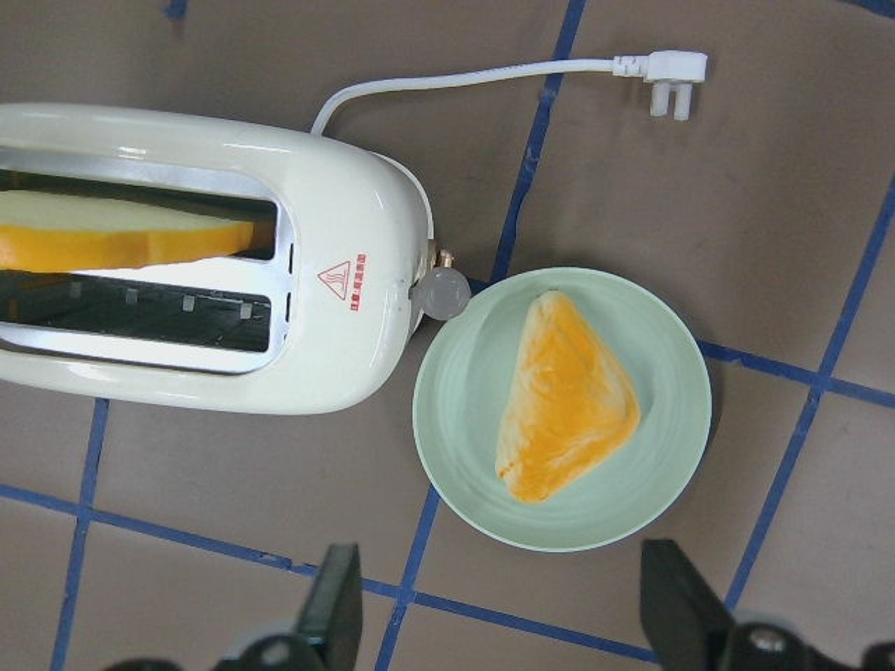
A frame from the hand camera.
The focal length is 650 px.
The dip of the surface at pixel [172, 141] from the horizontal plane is 7°.
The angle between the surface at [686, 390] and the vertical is 55°.
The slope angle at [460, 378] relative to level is 15°.
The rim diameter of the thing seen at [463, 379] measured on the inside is 189 mm.
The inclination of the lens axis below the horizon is 79°.
